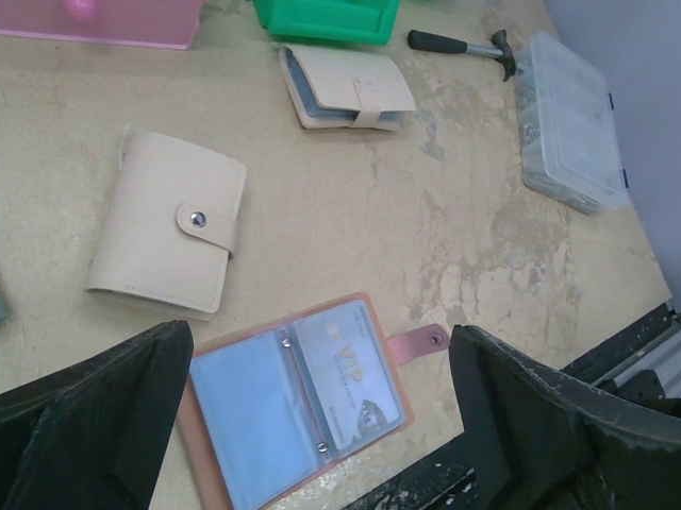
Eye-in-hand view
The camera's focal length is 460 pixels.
Depth reading at the card holder at (248, 426)? Answer: 277 mm
Camera distance of the table at (481, 213)? Answer: 463 mm
How much further away from here is the pale grey card at (354, 376) than the surface at (524, 465)? Answer: 228 mm
Tell me the distance from the viewpoint to the surface at (521, 336). Answer: 442 mm
